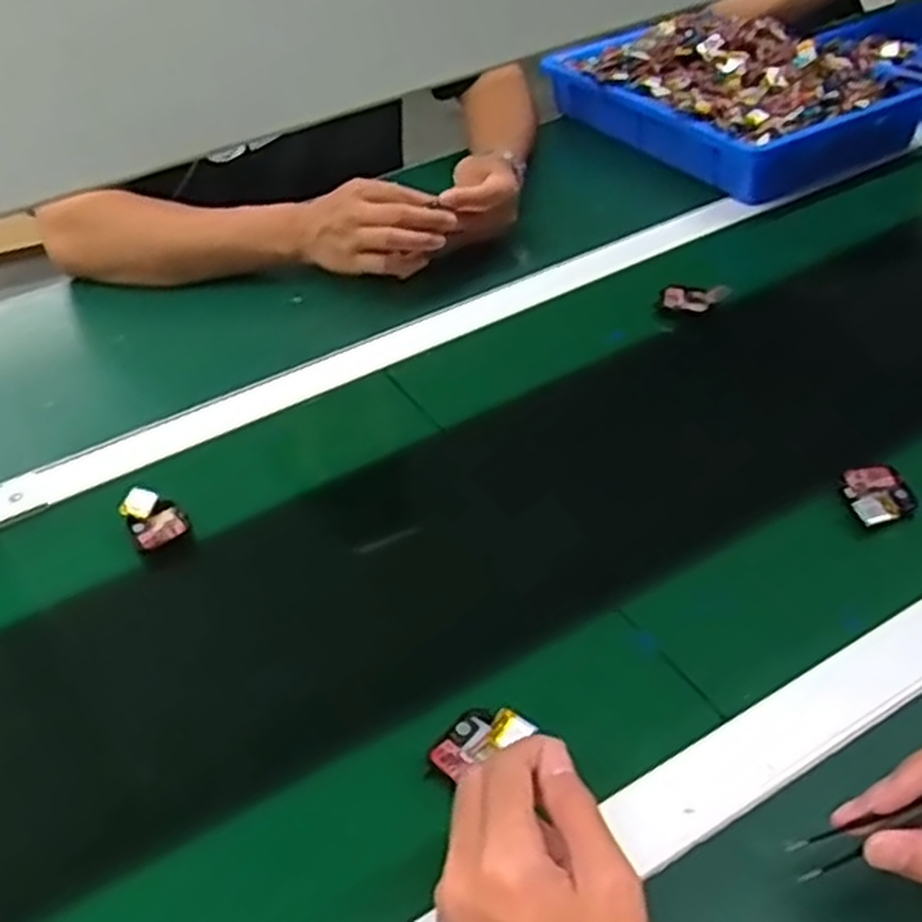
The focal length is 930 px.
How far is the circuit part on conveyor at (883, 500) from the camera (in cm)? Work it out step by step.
Endpoints: (866, 466), (890, 523)
Real size ~ 4.0 cm
Size in pixels = sqrt((890 - 866)**2 + (523 - 466)**2) = 62 px
Depth = focal length * real size / size in pixels = 930 * 4.0 / 62 = 60.0 cm
